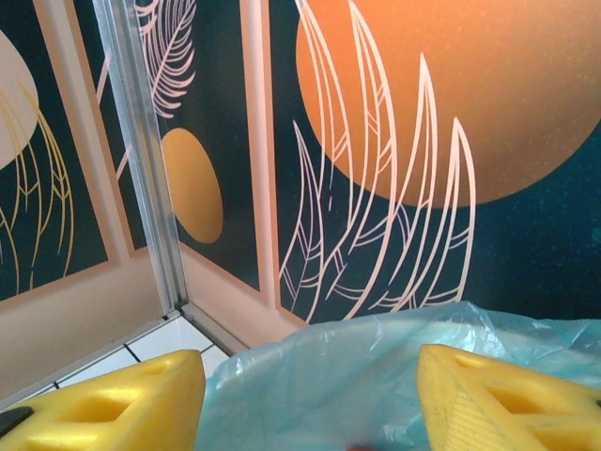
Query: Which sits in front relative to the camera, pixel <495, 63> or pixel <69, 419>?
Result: pixel <69, 419>
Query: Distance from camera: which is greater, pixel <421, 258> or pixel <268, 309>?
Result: pixel <268, 309>
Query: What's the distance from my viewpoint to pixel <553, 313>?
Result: about 25.2 centimetres
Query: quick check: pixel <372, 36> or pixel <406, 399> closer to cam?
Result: pixel <406, 399>
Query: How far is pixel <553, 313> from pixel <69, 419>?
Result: about 28.6 centimetres
